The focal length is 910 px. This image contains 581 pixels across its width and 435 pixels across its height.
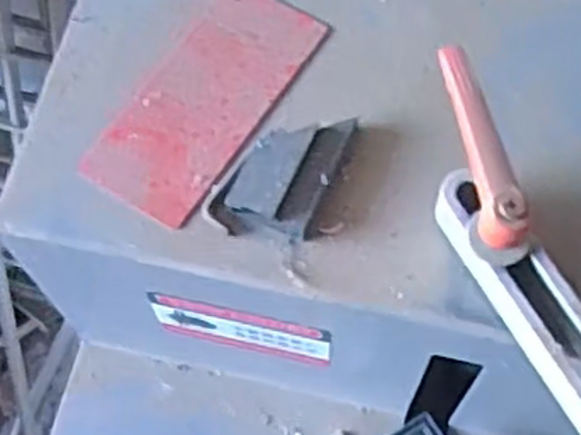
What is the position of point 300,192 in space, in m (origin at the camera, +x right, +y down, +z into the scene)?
(0.005, -0.013, 0.460)

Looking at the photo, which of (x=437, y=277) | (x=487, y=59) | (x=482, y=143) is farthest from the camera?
(x=487, y=59)

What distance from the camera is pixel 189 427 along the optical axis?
632mm

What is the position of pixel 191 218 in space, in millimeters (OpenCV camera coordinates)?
(-51, 1, 468)

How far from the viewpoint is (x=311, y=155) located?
46.6 centimetres

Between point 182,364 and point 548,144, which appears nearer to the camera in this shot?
point 548,144

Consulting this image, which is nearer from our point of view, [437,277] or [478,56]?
[437,277]

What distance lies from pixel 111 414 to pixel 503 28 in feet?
1.197

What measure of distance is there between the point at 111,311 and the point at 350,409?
0.178 metres

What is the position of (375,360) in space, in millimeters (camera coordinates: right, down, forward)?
(59, 98, 624)

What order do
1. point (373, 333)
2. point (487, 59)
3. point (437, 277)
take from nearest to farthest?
point (437, 277)
point (487, 59)
point (373, 333)

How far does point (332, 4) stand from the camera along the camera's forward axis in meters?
0.521

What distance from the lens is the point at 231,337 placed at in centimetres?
53.7

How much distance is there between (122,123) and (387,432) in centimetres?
28.6

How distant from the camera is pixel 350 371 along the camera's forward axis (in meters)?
0.628

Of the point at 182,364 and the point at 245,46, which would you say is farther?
the point at 182,364

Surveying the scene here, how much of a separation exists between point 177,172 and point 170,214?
24 millimetres

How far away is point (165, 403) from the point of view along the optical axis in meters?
0.637

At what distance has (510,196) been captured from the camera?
40.2 cm

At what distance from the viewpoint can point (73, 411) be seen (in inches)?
24.84

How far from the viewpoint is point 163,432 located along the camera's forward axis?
631 mm

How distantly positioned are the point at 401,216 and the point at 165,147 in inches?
5.08

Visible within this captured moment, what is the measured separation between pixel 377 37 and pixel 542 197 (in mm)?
131
